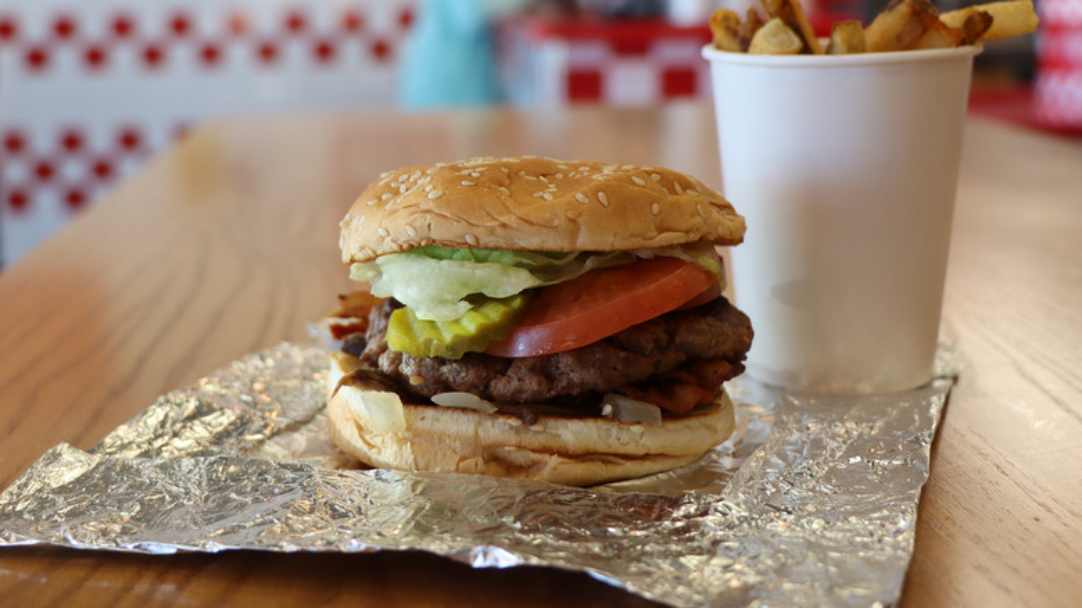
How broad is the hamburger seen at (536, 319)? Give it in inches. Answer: About 4 inches.
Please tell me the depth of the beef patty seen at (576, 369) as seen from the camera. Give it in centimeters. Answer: About 43 centimeters.
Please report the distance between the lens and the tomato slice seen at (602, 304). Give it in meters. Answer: About 0.43 meters.
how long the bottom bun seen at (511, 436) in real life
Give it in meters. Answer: About 0.11 meters.
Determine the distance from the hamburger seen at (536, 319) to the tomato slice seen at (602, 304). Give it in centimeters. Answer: About 2 centimeters.
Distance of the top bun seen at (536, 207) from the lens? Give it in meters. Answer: About 0.42 meters.
